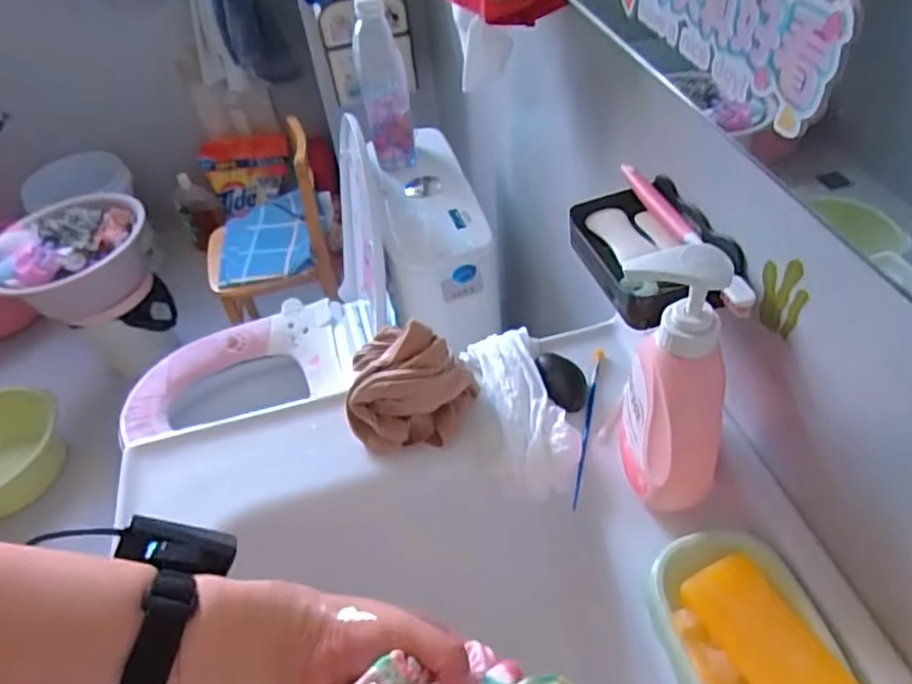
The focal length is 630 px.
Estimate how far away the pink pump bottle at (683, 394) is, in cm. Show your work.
Edges: (678, 245), (670, 512)
Actual size ≈ 17.5 cm
Size in the image = √((678 − 670)² + (512 − 245)²) = 267 px
Depth = focal length × actual size / size in the image = 630 × 17.5 / 267 = 41.3 cm
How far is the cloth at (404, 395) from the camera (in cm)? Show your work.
Edges: (412, 320), (412, 445)
Actual size ≈ 10.8 cm
Size in the image = 445 − 320 = 125 px
Depth = focal length × actual size / size in the image = 630 × 10.8 / 125 = 54.4 cm
